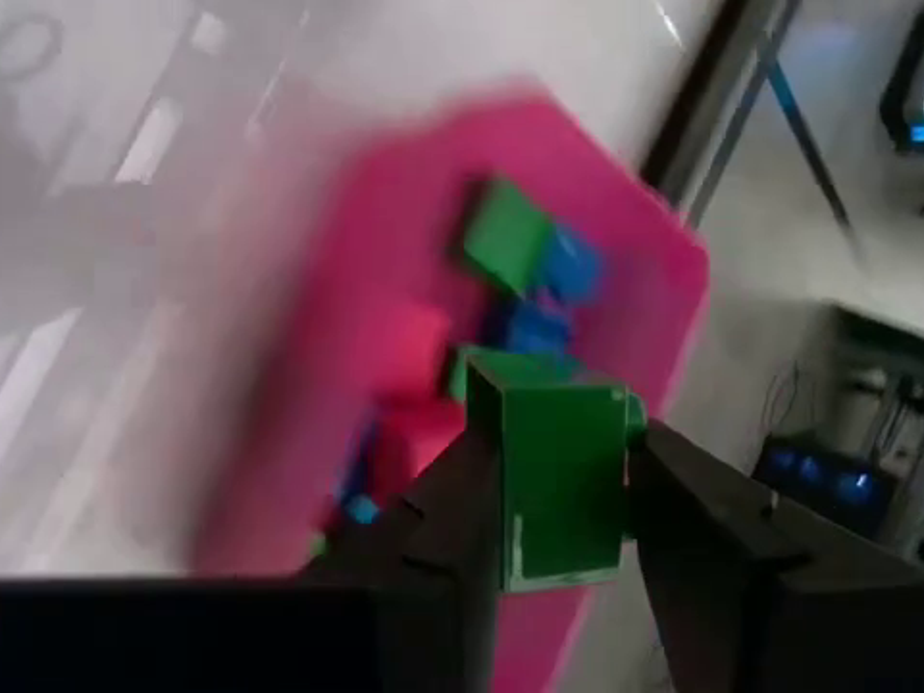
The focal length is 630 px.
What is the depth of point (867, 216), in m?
2.61
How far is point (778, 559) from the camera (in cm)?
6.0
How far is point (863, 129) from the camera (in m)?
2.40
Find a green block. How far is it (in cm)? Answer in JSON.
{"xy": [509, 230], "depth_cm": 20.8}
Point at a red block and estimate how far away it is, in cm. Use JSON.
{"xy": [420, 426], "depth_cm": 19.3}
